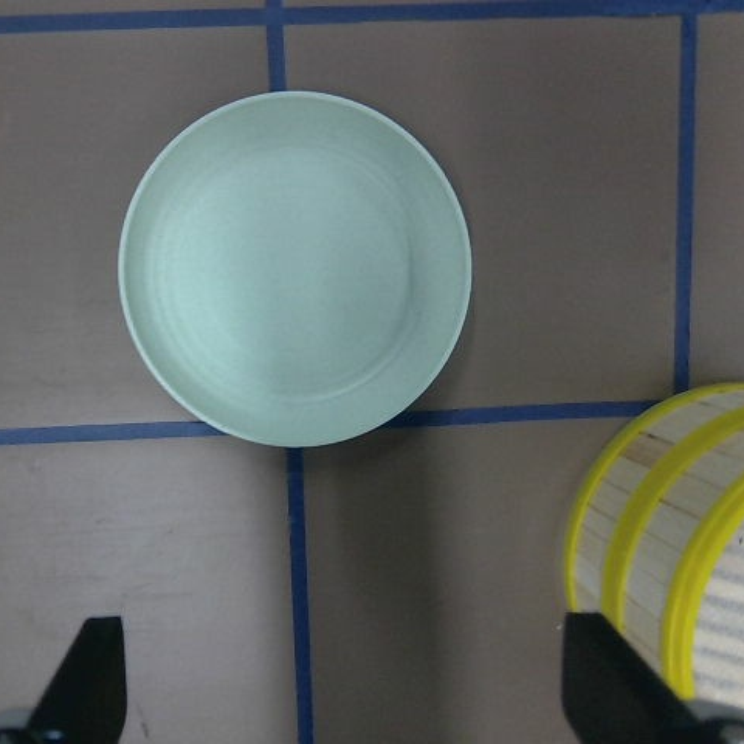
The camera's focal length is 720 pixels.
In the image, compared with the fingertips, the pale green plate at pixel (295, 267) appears higher.
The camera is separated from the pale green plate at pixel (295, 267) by 0.43m.
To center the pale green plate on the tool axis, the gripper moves 0.01m left and 0.09m up.
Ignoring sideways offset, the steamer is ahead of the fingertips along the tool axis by 0.19m.
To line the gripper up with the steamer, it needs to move 0.18m right.
